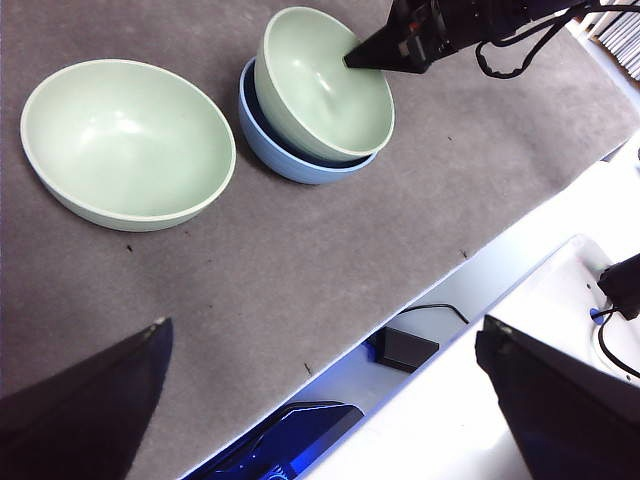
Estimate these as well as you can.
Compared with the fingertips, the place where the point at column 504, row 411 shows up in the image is lower.
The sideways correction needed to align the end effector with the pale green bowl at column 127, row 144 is 159 millimetres left.
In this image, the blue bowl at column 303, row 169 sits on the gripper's left.
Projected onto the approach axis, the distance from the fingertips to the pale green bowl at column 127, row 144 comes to 252 millimetres.
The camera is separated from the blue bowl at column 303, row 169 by 377 millimetres.
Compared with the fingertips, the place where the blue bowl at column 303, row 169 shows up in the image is higher.
